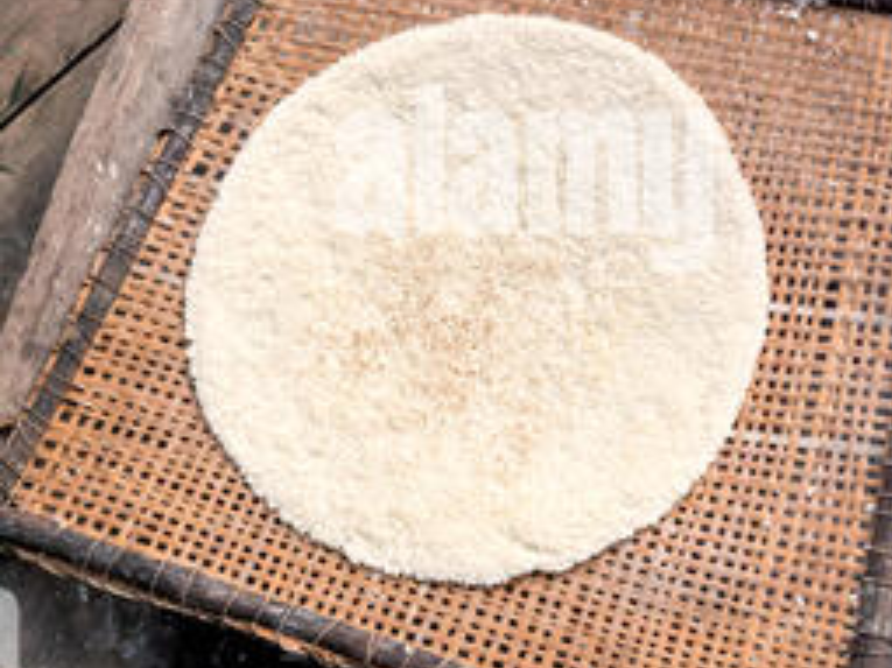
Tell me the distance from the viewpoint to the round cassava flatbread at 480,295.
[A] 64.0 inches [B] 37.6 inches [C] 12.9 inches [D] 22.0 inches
B
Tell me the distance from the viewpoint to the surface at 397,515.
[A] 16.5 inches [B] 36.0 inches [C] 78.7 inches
B
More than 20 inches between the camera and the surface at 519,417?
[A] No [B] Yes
B
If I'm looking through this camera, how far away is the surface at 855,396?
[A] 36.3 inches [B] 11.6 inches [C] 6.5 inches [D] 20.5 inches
A
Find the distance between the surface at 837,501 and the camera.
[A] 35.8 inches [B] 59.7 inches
A
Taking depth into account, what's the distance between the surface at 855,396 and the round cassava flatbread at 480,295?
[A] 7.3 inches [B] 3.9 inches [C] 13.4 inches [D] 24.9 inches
A
